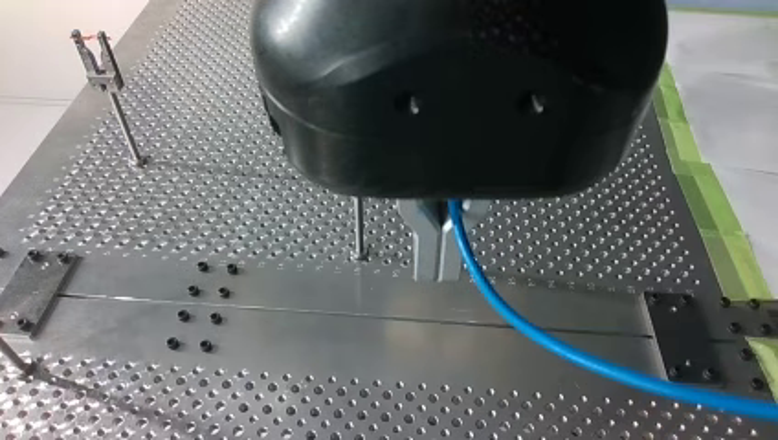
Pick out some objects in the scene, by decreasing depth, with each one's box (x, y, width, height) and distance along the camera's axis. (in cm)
metal post: [108, 92, 37, 75], 67.0 cm
metal post: [352, 196, 15, 64], 58.6 cm

